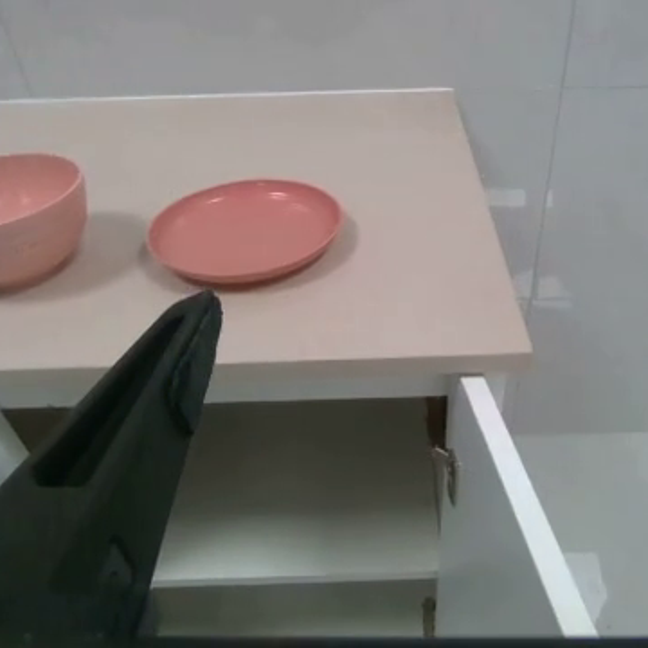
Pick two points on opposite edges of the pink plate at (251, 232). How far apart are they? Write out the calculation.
True size ≈ 16.4 cm
Edge pixels: (150, 232), (337, 232)
Size in the image = 337 − 150 = 187 px
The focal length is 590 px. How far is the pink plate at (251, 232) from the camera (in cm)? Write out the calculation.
Depth = focal length × true size ÷ size in the image = 590 × 16.4 ÷ 187 = 51.7 cm
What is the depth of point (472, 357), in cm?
40.0
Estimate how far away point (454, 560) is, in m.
0.533
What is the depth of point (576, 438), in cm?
127.6
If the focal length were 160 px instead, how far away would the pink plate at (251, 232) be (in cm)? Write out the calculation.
Depth = focal length × true size ÷ size in the image = 160 × 16.4 ÷ 187 = 14.0 cm
